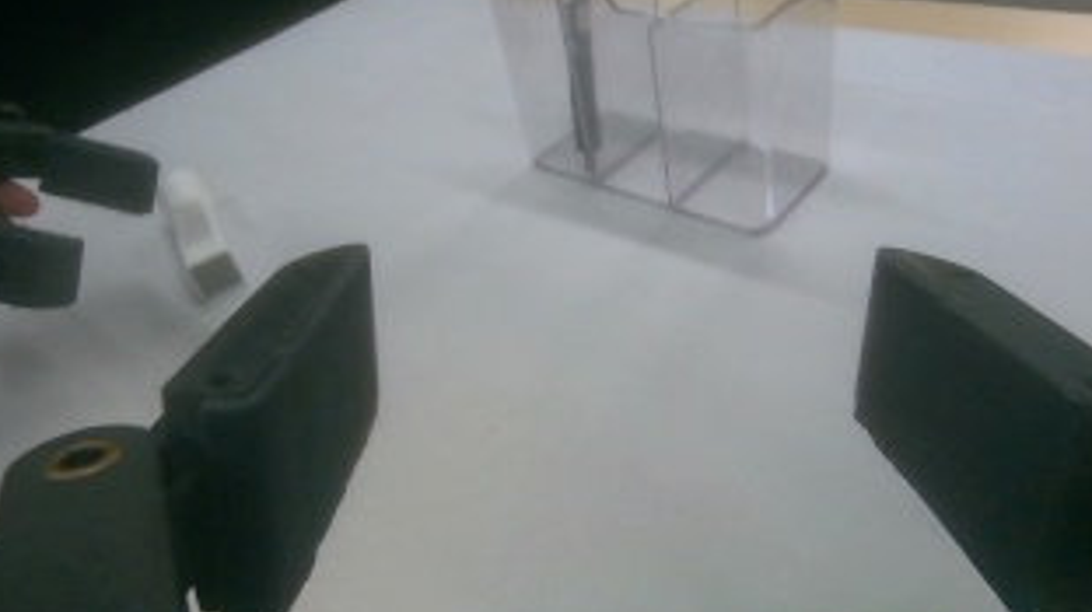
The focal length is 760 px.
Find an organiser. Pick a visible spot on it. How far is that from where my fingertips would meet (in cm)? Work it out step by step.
Where the fingertips would meet: pixel (608, 285), depth ≈ 11.2 cm
Organiser: pixel (684, 68), depth ≈ 27.2 cm
Forward = object depth - fingertip depth = 27.2 - 11.2 = 16.0 cm
Right of the fingertips ≈ 4.0 cm
Down from the fingertips ≈ -6.8 cm
Straight-line distance = √(forward² + right² + down²) = √(16.0² + 4.0² + (-6.8)²) = 17.8 cm
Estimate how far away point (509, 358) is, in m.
0.27
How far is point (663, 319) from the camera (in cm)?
26.9
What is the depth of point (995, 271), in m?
0.26
